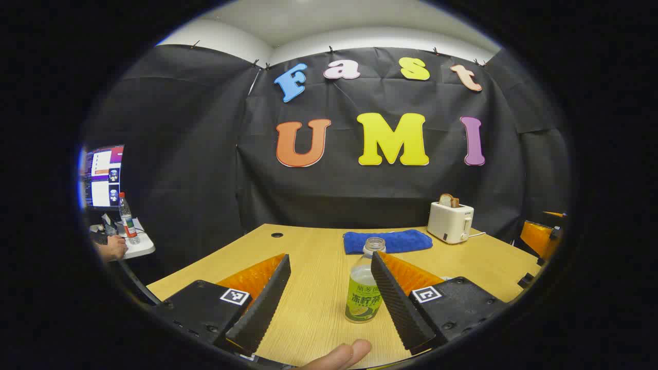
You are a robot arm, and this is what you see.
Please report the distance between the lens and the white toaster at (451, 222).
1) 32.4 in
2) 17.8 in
2
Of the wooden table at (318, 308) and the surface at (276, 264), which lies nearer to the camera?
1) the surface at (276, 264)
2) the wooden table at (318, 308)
1
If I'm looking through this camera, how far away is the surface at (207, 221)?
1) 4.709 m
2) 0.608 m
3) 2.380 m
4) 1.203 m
2
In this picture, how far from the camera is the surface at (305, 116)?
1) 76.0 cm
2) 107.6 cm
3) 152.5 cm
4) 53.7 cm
1
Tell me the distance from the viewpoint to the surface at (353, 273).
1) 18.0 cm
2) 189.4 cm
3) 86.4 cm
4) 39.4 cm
1
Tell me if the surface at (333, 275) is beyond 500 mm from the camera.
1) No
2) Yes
1
